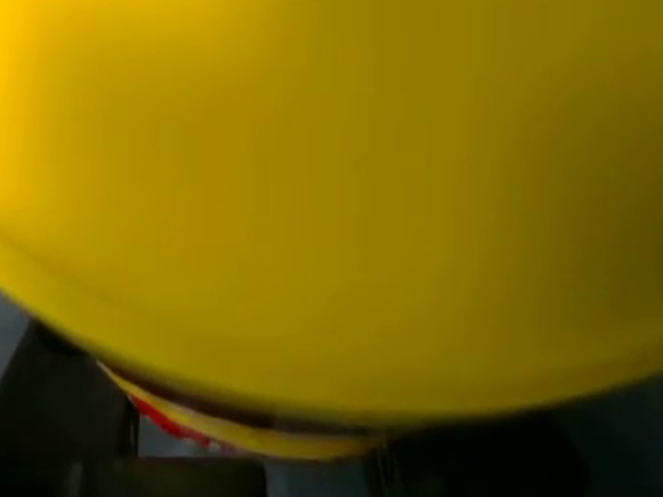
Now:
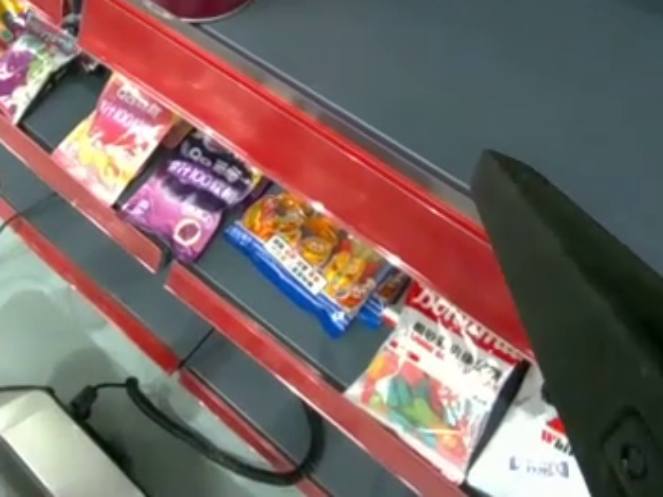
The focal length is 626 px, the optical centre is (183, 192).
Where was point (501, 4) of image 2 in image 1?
out of view
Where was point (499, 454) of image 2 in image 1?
out of view
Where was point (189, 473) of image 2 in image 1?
out of view
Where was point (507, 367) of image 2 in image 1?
out of view
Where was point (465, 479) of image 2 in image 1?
out of view
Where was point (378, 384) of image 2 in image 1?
out of view
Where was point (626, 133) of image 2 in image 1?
out of view
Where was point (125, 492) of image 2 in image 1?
out of view
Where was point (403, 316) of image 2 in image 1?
out of view
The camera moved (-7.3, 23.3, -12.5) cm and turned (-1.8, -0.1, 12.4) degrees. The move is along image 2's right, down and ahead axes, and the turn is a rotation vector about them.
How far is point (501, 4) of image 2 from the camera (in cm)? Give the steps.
Same point in image 1: out of view, so can't triangulate
Depth ≈ 30.0 cm
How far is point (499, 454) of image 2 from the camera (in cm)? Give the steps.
Same point in image 1: out of view, so can't triangulate
Depth ≈ 56.2 cm
